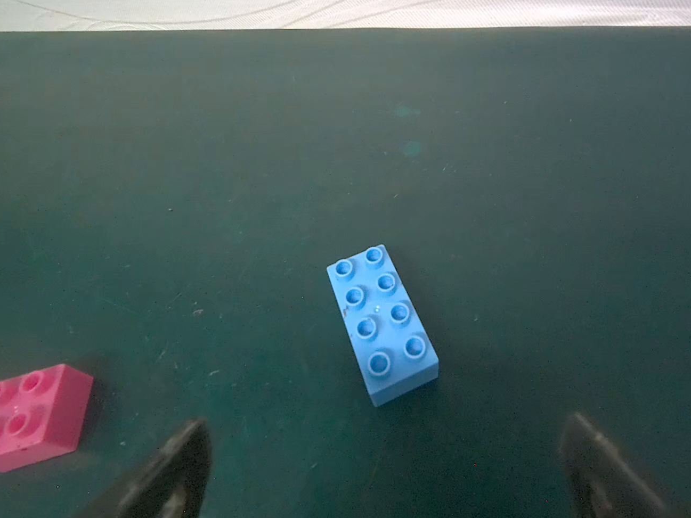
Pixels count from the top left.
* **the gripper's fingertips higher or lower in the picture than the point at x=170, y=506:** higher
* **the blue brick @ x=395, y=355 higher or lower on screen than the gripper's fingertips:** higher
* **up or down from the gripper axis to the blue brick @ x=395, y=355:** down
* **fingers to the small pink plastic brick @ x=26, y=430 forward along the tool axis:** 3.8 cm
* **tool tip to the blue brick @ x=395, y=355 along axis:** 5.5 cm
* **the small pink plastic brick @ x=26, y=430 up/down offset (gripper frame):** 4.9 cm down
